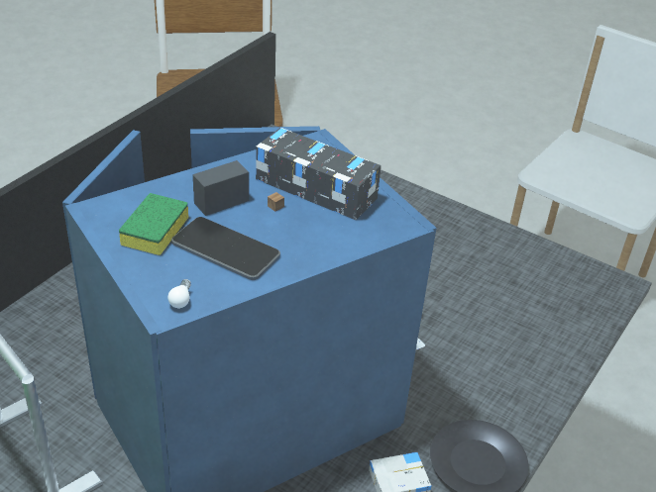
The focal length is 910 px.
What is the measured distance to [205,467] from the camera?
141.3 cm

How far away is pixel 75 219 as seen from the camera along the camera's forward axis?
1.357 m

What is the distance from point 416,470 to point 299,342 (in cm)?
37.5

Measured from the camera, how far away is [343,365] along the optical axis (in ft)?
4.789

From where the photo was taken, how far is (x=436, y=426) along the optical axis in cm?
168.1

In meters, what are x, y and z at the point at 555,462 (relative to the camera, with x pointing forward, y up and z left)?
(2.659, -0.634, -0.664)

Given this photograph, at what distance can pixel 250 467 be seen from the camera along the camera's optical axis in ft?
4.862

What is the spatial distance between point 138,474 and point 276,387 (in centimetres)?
34.1

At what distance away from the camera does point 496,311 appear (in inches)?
76.09

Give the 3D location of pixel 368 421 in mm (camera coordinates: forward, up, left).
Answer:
(1602, -310, -71)

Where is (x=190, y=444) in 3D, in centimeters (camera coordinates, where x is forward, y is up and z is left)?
(135.8, -30.0, 20.7)

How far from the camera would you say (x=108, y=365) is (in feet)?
4.846

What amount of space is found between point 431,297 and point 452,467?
45.0cm

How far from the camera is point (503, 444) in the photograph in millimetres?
1644

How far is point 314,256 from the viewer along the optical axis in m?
1.321

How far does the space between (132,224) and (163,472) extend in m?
0.385

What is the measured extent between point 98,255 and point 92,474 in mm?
456

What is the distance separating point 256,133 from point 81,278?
1.280 feet
